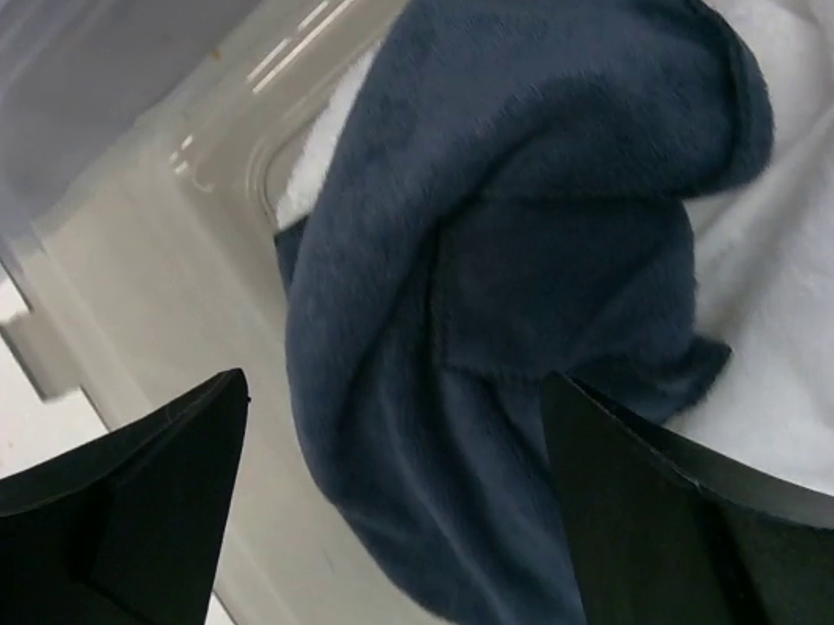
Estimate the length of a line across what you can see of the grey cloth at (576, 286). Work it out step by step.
Actual size ≈ 13.8 cm
Endpoints: (327, 176), (728, 353)
Size in the image = √((728 − 327)² + (353 − 176)²) = 438 px
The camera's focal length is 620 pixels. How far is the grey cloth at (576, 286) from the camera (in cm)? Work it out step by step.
Distance = focal length × actual size / size in the image = 620 × 13.8 / 438 = 19.5 cm
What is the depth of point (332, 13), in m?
0.280
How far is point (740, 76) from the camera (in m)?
0.165
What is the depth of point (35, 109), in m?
0.251
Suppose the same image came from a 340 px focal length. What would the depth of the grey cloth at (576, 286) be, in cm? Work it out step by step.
Distance = focal length × actual size / size in the image = 340 × 13.8 / 438 = 10.7 cm
